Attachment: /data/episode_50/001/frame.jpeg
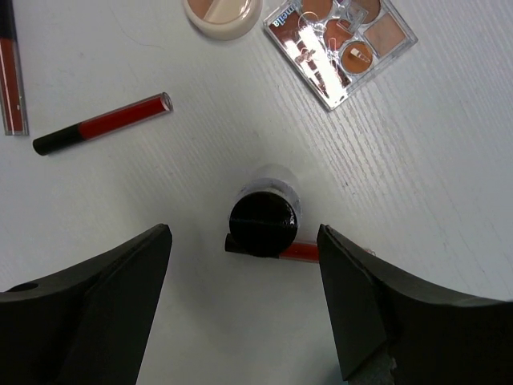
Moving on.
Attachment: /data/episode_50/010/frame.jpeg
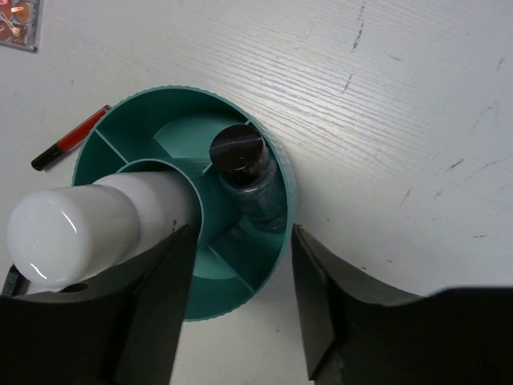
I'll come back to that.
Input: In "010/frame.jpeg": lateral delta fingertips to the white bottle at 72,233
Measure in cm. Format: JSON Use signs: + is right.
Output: {"right_cm": -5.6}
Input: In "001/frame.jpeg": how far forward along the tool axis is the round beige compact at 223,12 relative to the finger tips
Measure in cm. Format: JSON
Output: {"answer_cm": 12.4}
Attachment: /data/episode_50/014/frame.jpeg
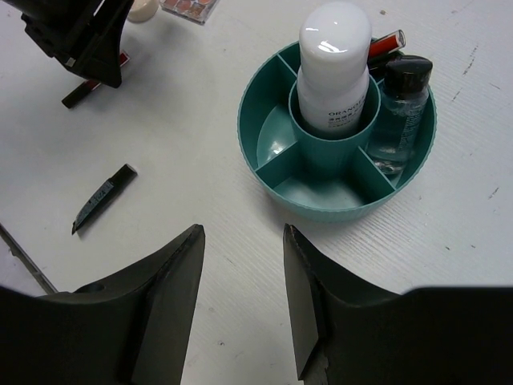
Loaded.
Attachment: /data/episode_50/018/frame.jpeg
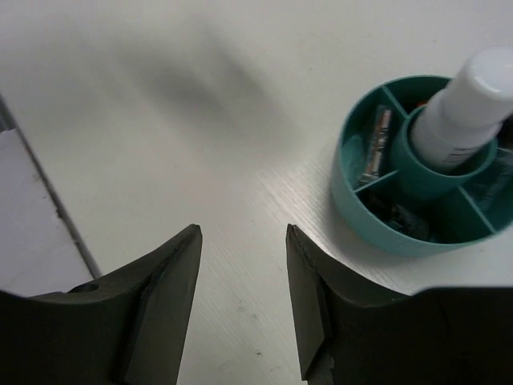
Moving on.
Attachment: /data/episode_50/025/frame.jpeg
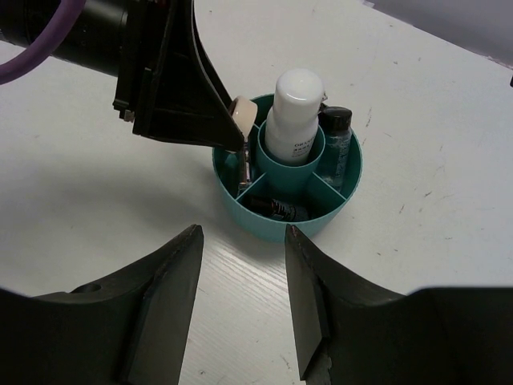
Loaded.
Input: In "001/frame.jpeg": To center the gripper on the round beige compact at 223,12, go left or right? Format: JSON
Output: {"answer": "left"}
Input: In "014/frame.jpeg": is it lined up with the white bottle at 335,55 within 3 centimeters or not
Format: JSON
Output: {"answer": false}
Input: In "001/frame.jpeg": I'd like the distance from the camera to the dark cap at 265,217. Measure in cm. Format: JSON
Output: {"answer_cm": 13.2}
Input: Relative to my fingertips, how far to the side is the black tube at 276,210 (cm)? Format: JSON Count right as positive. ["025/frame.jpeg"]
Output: {"right_cm": 2.5}
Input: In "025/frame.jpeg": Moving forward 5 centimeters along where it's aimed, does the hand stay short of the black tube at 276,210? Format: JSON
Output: {"answer": true}
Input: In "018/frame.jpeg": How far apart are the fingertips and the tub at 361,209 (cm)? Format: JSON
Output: {"answer_cm": 12.8}
